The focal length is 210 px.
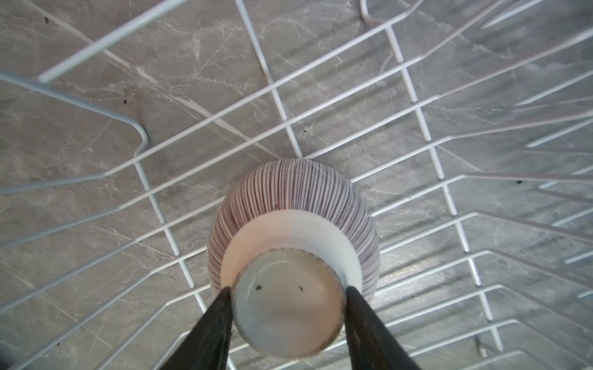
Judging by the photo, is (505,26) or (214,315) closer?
(214,315)

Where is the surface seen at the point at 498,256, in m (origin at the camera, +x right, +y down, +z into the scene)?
(0.166, 0.056, 0.165)

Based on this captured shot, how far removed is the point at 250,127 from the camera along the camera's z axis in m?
0.16

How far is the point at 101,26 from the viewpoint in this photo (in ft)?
0.54

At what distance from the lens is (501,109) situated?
0.15 m

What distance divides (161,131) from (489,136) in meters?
0.26

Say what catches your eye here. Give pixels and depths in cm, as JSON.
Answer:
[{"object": "upturned white purple-striped ceramic bowl", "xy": [290, 198], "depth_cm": 10.5}]

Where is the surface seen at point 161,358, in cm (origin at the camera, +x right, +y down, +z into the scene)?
(-11.6, 15.1, 18.9)

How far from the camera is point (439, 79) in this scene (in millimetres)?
153

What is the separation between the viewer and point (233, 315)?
9.0cm

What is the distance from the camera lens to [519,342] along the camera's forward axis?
17.1 cm

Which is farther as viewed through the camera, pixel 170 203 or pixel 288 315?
pixel 170 203

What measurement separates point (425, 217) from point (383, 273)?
54 mm

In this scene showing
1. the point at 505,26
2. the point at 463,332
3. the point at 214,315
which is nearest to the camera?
the point at 214,315

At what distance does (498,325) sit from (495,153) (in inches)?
5.18

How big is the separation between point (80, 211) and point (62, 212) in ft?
0.05

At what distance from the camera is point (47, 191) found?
180mm

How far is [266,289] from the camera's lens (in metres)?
0.09
